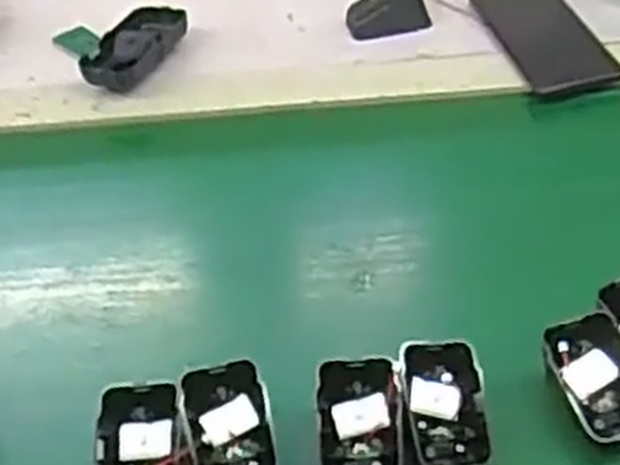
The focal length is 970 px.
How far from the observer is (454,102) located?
766mm

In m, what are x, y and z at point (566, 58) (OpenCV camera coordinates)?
(0.204, -0.139, 0.772)

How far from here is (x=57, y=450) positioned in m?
0.549

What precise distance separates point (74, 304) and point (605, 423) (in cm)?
33.5

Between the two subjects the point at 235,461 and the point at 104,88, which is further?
the point at 104,88

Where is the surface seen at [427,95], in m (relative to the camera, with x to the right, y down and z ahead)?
(0.094, -0.109, 0.772)

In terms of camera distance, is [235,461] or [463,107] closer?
[235,461]

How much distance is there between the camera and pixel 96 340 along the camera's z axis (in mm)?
603

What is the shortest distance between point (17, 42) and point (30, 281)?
31.0 cm

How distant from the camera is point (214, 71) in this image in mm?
821

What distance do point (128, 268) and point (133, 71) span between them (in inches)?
8.34

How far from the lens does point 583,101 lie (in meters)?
0.739

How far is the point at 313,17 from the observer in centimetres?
86.7

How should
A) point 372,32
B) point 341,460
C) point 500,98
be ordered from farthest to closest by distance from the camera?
1. point 372,32
2. point 500,98
3. point 341,460

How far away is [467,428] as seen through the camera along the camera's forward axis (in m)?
0.509

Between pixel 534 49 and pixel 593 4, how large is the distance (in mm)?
89

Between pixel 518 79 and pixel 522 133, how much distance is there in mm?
47

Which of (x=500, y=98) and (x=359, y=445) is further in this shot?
(x=500, y=98)

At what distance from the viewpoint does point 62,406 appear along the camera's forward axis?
0.568 metres

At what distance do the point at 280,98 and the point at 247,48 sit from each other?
8.4cm

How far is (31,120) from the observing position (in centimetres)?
78.4

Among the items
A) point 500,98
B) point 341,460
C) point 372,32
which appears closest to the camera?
point 341,460

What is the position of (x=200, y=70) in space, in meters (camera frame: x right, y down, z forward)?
(-0.091, -0.136, 0.820)
